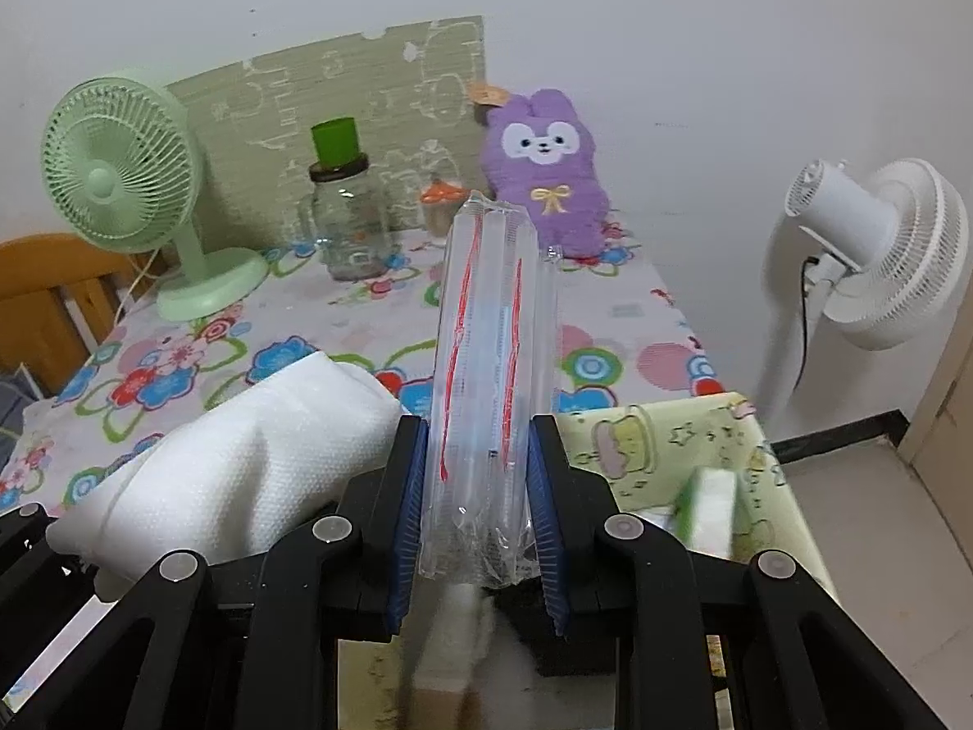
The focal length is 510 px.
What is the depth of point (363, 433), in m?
0.113
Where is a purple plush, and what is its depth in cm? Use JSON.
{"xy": [535, 158], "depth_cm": 55.2}
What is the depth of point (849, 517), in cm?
87.6
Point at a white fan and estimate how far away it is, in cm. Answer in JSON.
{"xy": [890, 233], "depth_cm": 49.3}
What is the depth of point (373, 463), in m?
0.112
